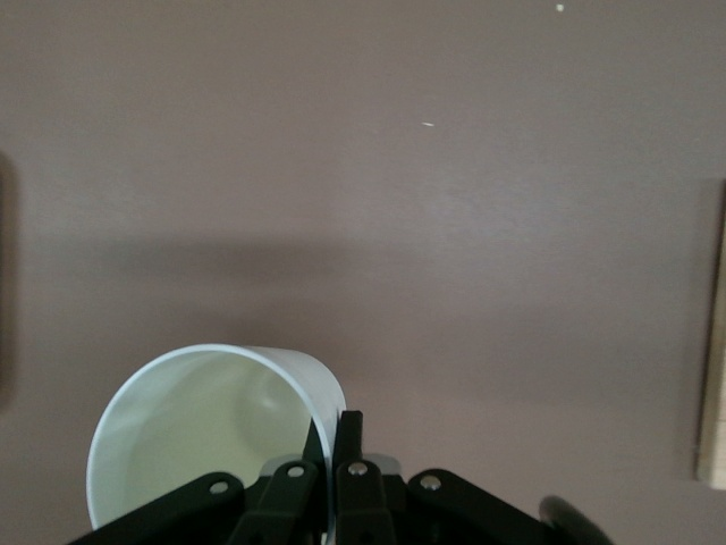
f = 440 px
Prompt: Looking at this photo, what's the depth of the cup seen at (204, 438)?
A. 41.0 cm
B. 18.9 cm
Response: B

Prompt: Let me check the distance from the spot at (672, 395) to the cup seen at (204, 438).
A. 34.6 cm
B. 24.2 cm
Response: A

Prompt: Let me know the depth of the spot at (672, 374).
A. 64.7 cm
B. 33.9 cm
Response: B

